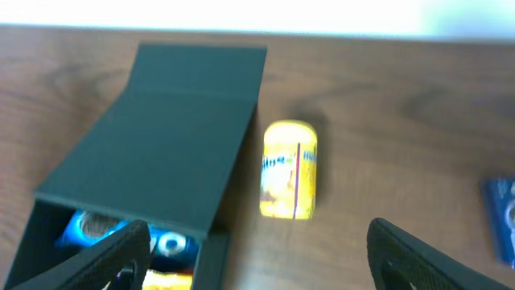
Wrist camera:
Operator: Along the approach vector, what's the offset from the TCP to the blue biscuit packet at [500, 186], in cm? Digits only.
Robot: 13.7
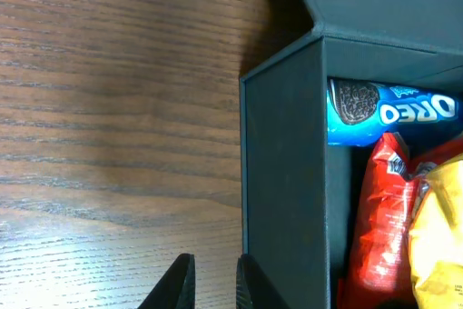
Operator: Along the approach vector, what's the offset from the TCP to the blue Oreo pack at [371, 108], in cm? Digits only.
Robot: 12.1
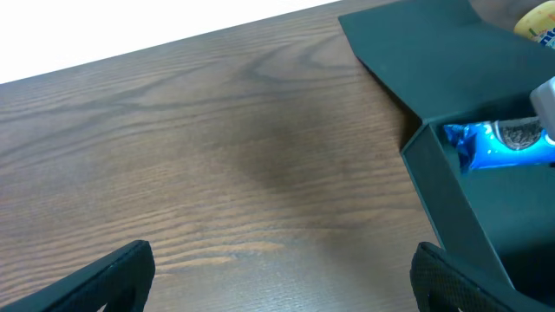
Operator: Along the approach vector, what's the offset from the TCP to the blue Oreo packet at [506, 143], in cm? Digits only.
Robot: 15.8
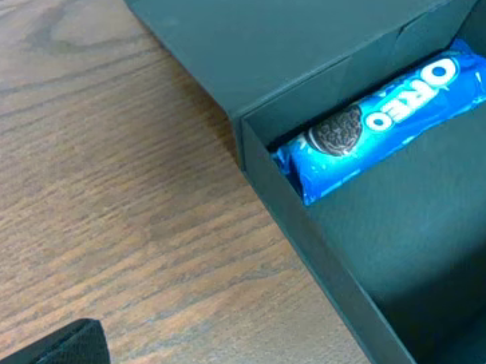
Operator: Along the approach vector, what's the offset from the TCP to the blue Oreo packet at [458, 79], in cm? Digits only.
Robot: 23.8
